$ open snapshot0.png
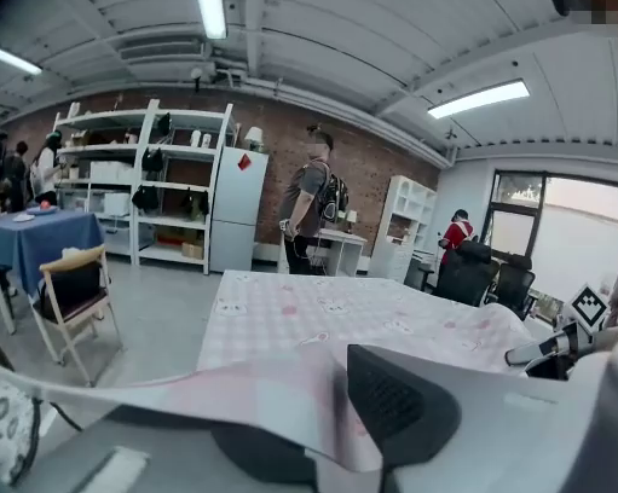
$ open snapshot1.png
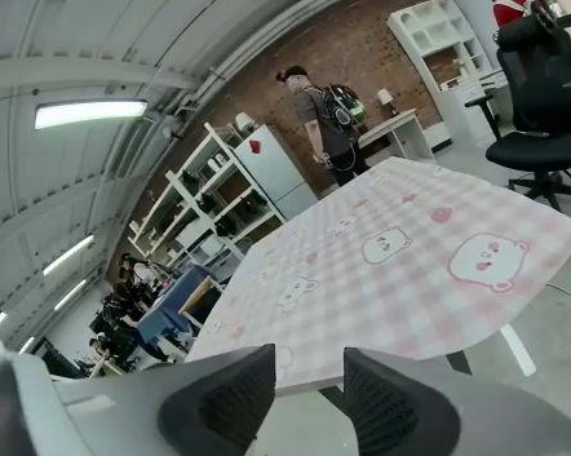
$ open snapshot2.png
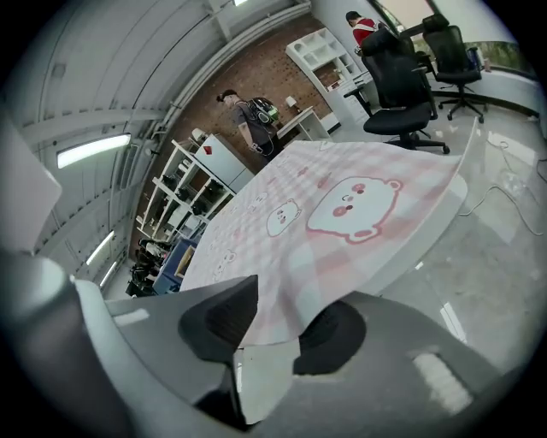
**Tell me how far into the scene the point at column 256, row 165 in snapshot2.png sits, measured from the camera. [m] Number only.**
2.81

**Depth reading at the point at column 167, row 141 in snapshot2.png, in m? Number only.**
2.27

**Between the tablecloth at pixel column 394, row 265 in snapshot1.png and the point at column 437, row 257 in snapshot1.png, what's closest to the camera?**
point at column 437, row 257 in snapshot1.png

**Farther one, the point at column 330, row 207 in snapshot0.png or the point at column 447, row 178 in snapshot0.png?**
point at column 447, row 178 in snapshot0.png

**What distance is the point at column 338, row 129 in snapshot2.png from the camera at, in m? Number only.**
2.41

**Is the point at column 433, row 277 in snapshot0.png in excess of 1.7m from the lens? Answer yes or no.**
Yes

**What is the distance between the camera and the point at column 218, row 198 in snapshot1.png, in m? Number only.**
3.19

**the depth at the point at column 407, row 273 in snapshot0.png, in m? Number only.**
2.84

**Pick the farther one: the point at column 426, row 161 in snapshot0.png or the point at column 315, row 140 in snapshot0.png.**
point at column 426, row 161 in snapshot0.png

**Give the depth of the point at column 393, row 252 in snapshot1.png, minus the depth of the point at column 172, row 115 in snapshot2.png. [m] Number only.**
-1.43

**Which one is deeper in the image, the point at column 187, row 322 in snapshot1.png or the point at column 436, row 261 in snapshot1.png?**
point at column 187, row 322 in snapshot1.png

